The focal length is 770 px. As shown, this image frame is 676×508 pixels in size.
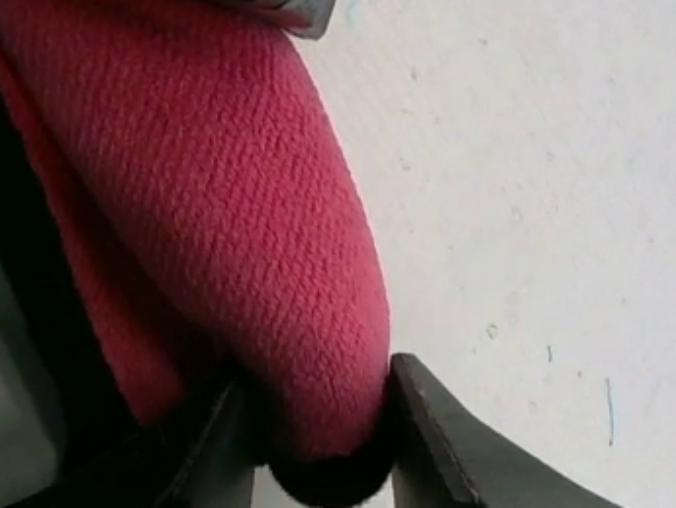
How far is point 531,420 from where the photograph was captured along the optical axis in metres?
0.236

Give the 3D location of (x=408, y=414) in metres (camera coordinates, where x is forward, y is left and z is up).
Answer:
(0.124, -0.011, -0.026)

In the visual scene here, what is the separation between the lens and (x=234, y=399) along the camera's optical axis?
12.2 centimetres

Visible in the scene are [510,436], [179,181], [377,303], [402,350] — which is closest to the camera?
[179,181]

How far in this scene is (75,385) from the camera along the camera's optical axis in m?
0.137

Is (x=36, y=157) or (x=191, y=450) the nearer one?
(x=191, y=450)

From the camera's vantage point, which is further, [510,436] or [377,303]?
[510,436]

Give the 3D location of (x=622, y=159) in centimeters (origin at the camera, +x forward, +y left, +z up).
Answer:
(27.2, -9.9, 3.3)

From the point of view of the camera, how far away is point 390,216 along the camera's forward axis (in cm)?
19.5

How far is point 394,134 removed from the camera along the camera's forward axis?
196mm

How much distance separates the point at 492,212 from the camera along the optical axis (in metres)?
0.223

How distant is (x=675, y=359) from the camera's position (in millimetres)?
300

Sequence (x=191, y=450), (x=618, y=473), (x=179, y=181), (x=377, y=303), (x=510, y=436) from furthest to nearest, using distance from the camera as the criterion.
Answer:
(x=618, y=473) > (x=510, y=436) > (x=377, y=303) > (x=179, y=181) > (x=191, y=450)

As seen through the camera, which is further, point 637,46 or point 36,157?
point 637,46

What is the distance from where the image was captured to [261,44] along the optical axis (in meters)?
0.122

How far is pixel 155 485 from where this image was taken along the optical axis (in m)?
0.083

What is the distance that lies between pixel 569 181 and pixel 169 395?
0.161 m

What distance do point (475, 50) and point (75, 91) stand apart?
131 mm

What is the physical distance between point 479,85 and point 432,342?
2.89 inches

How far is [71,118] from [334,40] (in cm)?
8.1

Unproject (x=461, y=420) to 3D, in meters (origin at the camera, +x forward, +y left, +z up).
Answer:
(0.108, -0.017, -0.023)

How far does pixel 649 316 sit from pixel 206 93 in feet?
0.723

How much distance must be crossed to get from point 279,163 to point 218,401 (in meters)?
0.039
